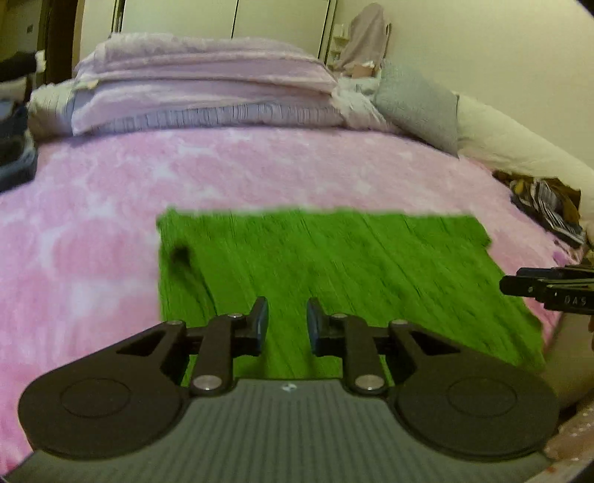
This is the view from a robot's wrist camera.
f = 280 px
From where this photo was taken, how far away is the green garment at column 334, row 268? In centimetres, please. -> 24.0
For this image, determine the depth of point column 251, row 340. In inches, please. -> 3.7
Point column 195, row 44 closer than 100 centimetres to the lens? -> Yep.
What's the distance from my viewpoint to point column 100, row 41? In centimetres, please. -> 118.7
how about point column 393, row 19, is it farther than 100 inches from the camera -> Nope.
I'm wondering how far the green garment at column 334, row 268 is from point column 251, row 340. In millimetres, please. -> 155
